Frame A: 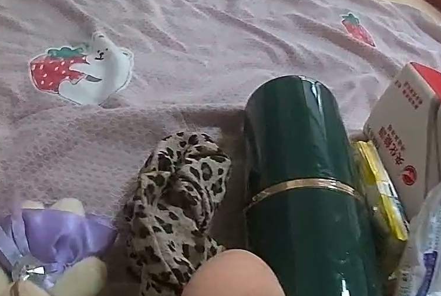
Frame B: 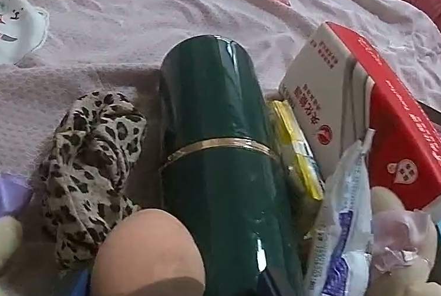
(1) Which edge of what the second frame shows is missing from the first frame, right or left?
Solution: right
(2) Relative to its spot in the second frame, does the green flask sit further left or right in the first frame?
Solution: right
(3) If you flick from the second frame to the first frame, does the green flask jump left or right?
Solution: right
